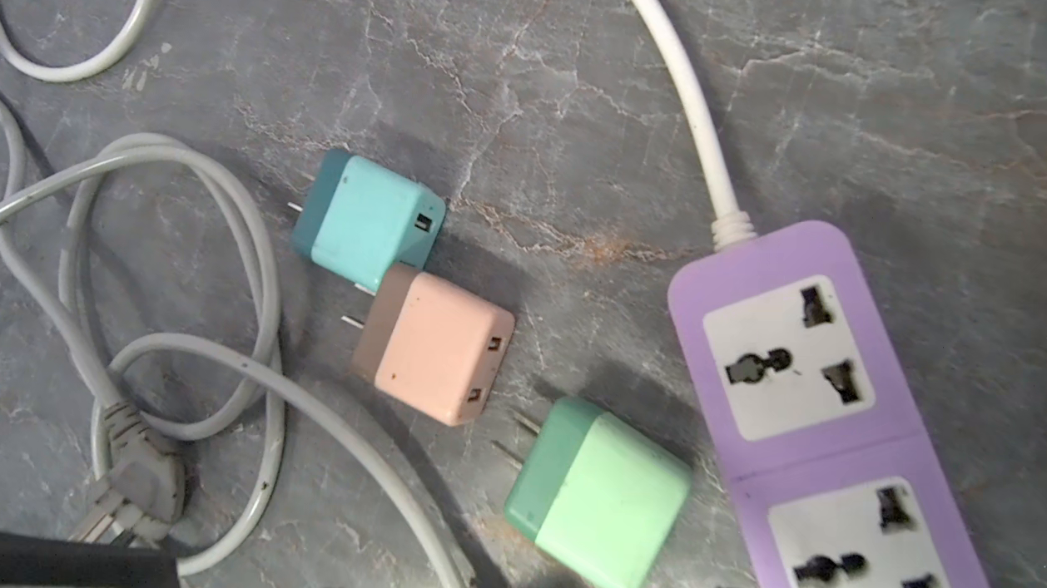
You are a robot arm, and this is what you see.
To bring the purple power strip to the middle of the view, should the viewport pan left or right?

right

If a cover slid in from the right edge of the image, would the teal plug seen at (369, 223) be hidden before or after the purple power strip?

after

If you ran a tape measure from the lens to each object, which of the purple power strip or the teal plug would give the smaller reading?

the purple power strip

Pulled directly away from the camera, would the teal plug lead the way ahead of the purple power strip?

yes

